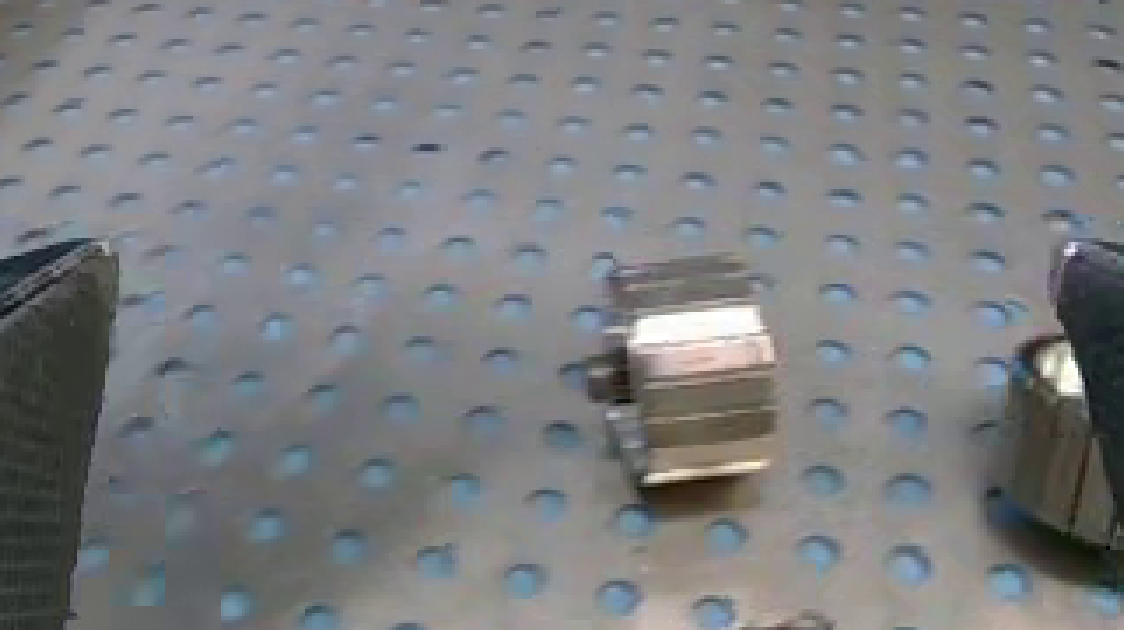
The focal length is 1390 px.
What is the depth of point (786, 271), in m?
0.277
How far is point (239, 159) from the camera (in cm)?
31.6
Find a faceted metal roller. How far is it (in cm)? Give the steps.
Location: (681, 376)
Endpoints: (668, 260), (696, 478)
Apparent size = √((696 − 668)² + (478 − 260)²) = 220 px
Actual size ≈ 3.6 cm
Depth = focal length × actual size ÷ apparent size = 1390 × 3.6 ÷ 220 = 22.7 cm
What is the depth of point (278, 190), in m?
0.307
